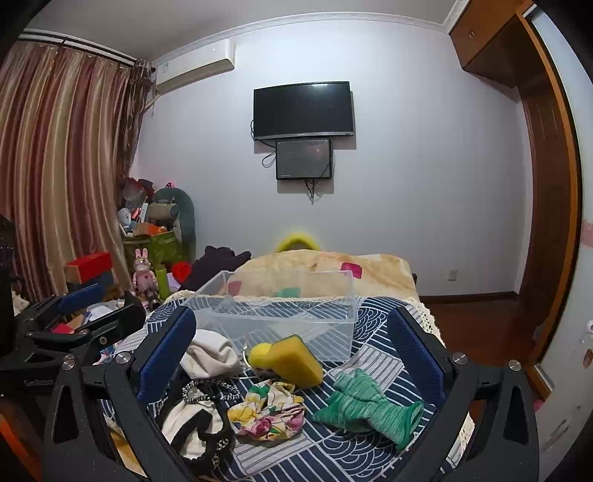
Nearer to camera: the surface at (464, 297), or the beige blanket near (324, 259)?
the beige blanket near (324, 259)

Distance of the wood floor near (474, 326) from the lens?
1.190 m

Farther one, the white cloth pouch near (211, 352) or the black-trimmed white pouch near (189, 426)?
the white cloth pouch

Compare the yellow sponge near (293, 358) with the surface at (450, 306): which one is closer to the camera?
the yellow sponge near (293, 358)

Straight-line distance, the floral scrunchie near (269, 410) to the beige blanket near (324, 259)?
0.756 m

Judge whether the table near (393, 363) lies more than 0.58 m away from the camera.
no

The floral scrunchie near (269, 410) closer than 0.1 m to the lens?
no

